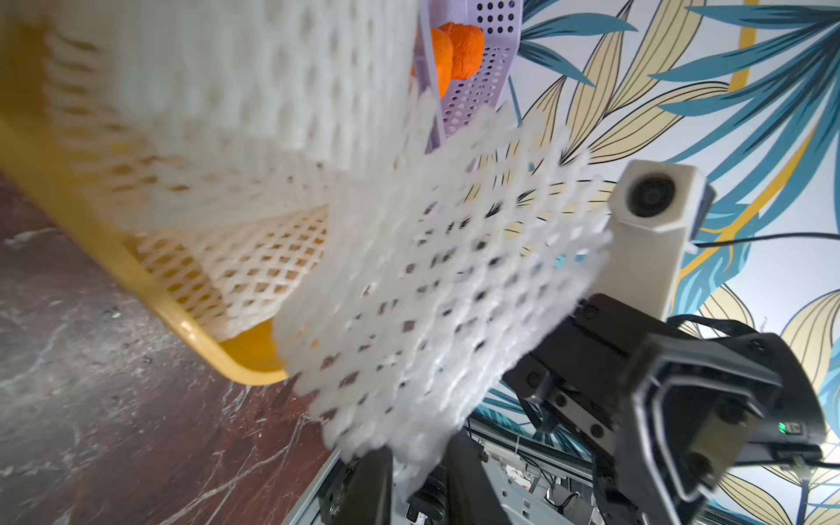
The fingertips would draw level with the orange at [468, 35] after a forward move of 34 centimetres.
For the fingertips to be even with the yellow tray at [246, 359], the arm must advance 3 centimetres.
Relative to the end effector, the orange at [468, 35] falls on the right.
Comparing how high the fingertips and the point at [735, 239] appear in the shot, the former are lower.
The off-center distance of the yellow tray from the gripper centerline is 8 centimetres left.
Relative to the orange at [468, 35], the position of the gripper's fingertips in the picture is lower.
